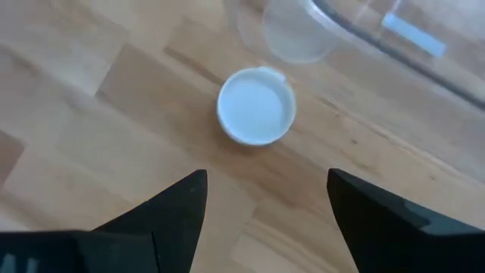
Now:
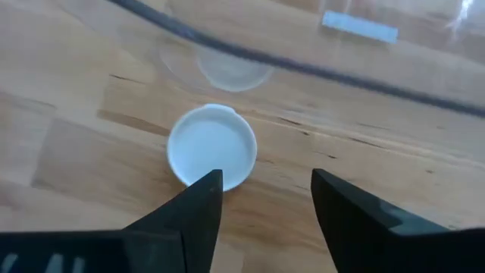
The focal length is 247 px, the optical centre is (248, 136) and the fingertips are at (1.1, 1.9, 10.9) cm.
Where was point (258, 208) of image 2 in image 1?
[279, 168]
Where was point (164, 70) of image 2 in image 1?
[231, 25]
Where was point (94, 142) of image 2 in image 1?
[155, 73]
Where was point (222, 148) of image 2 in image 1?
[263, 109]
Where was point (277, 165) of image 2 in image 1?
[304, 136]
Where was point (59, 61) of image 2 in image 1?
out of view
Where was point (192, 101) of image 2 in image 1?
[249, 60]
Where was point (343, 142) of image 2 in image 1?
[367, 132]
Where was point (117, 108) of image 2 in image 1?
[181, 48]
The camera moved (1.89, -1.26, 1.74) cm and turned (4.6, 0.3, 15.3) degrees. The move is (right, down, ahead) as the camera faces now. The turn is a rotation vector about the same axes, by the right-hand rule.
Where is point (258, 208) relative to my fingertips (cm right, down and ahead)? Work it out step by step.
In image 1: (279, 168)
Lens distortion: small
Without the rotation = (279, 168) rotated by (-4.6, -0.3, -15.3) degrees = (288, 179)
Disparity in x = 288 − 258 = 30 px
Pixels from centre = 288 − 248 = 40 px
Depth = (focal length × move right − pixels from centre × move ahead) / disparity = (247 × 1.89 − 40 × 1.74) / 30 = (466.83 − 69.6) / 30 = 397.23 / 30 = 13.2 cm
Right of the camera = (x − centre x) × depth / focal length = (258 − 248) × 13.2 / 247 = 0.5 cm
Down from the camera = (y − centre y) × depth / focal length = (208 − 136) × 13.2 / 247 = 3.8 cm
From the fingertips = (right, down, depth) − fingertips = (0.5, 3.8, 13.2) − (1.1, 1.9, 10.9) = (-0.6, 1.9, 2.3) cm
Is that point where the fingertips would close? no
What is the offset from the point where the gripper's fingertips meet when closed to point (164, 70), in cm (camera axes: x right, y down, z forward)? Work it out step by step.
In image 1: (231, 25)
Lens distortion: small
Without the rotation = (231, 25) rotated by (-4.6, -0.3, -15.3) degrees = (205, 56)
Disparity in x = 205 − 164 = 41 px
Pixels from centre = 205 − 248 = -43 px
Depth = (focal length × move right − pixels from centre × move ahead) / disparity = (247 × 1.89 − (-43) × 1.74) / 41 = (466.83 − (-74.82)) / 41 = 541.65 / 41 = 13.2 cm
Right of the camera = (x − centre x) × depth / focal length = (164 − 248) × 13.2 / 247 = -4.5 cm
Down from the camera = (y − centre y) × depth / focal length = (70 − 136) × 13.2 / 247 = -3.5 cm
From the fingertips = (right, down, depth) − fingertips = (-4.5, -3.5, 13.2) − (1.1, 1.9, 10.9) = (-5.6, -5.4, 2.3) cm
Is that point where the fingertips would close? no
